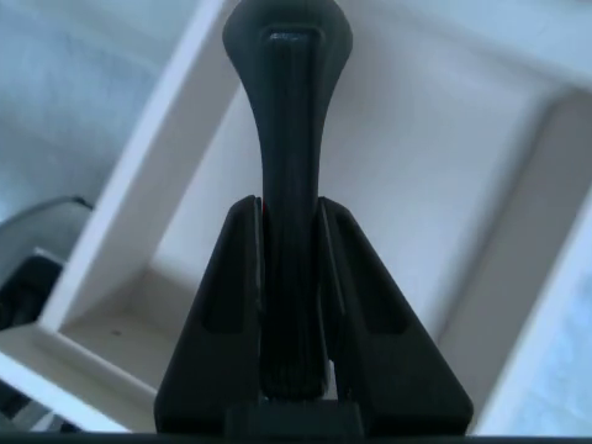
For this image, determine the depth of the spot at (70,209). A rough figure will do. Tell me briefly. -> Depth: 60 cm.
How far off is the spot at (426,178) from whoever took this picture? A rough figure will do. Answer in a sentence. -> The depth is 42 cm.
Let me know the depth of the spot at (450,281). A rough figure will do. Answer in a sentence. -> It's 41 cm away.
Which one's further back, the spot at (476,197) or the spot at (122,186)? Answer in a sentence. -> That's the spot at (476,197).
